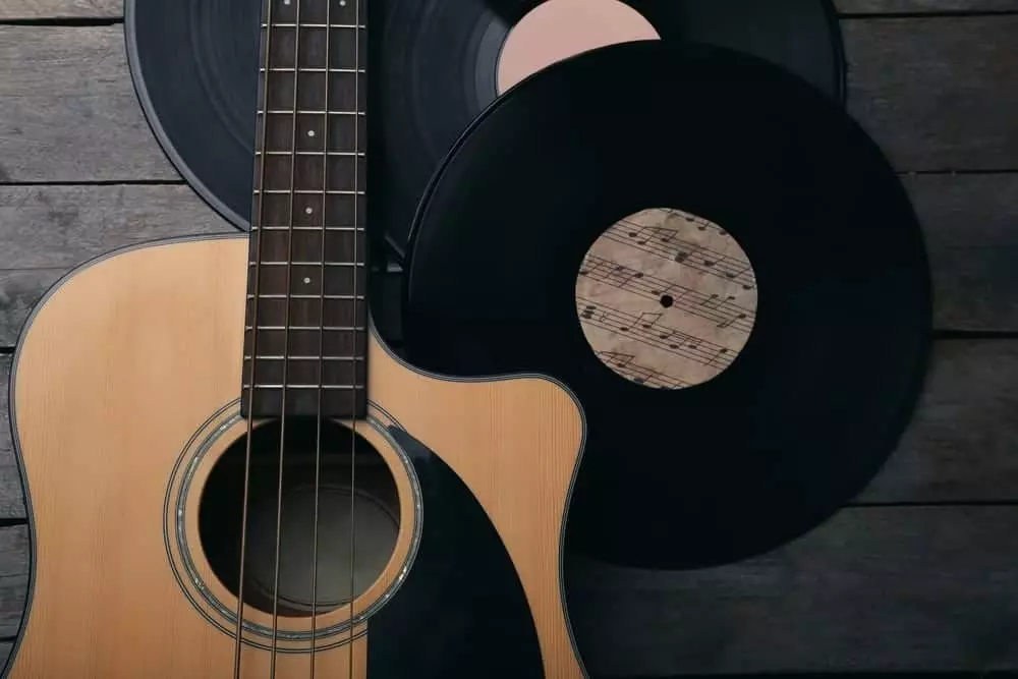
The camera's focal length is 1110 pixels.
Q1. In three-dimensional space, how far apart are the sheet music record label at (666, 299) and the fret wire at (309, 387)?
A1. Approximately 20.5 cm.

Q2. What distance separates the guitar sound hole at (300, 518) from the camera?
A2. About 59.9 cm.

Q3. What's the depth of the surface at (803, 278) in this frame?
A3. I'd estimate 61.2 cm.

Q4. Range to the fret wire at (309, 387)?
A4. Maybe 54.9 cm.

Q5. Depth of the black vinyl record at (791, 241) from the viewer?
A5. That's 61.1 cm.

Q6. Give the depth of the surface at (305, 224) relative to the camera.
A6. Its depth is about 56.1 cm.

